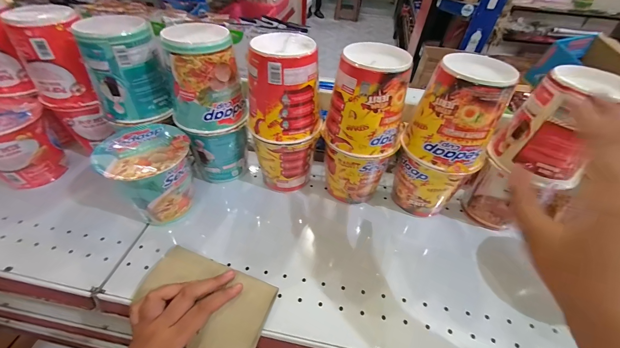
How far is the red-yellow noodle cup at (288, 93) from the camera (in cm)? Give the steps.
Edges: (282, 32), (284, 142)
Actual size: about 14.2 cm
Size in the image = sqrt((284 - 282)^2 + (142 - 32)^2) = 110 px
Focal length: about 270 px
Depth = focal length * actual size / size in the image = 270 * 14.2 / 110 = 34.9 cm
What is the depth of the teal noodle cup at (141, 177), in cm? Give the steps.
Edges: (90, 161), (191, 161)
Actual size: about 14.1 cm
Size in the image = 191 - 90 = 101 px
Depth = focal length * actual size / size in the image = 270 * 14.1 / 101 = 37.7 cm
